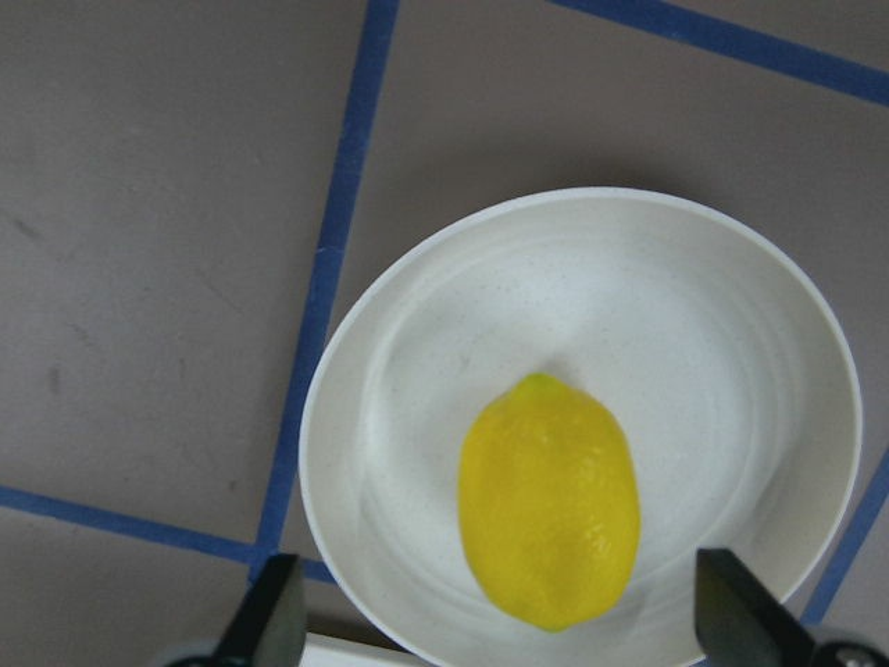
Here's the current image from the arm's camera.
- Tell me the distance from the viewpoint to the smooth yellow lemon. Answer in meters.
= 0.192
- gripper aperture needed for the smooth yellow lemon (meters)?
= 0.058
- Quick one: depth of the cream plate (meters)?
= 0.249
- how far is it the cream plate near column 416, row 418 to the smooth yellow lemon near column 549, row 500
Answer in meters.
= 0.073
